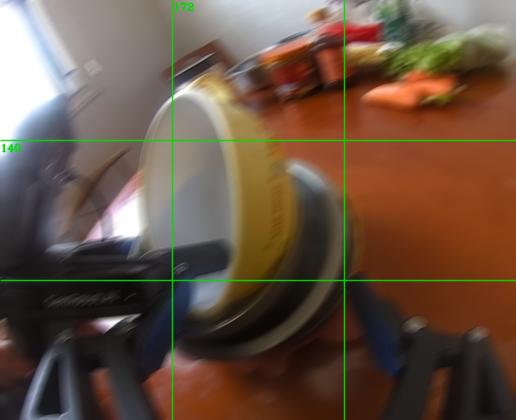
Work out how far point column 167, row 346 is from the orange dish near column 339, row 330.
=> 0.114 metres
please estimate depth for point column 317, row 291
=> 0.105 metres
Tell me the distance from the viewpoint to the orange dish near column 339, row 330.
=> 0.141 metres
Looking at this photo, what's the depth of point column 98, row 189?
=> 0.949 metres
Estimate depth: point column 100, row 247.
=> 0.154 metres
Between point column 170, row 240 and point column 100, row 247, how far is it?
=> 0.061 metres
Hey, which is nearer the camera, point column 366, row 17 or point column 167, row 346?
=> point column 167, row 346
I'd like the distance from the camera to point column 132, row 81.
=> 1.014 metres
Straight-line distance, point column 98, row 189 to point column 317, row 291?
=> 1.160 metres
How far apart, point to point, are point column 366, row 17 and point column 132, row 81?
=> 1.134 metres
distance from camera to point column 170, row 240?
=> 0.160 metres
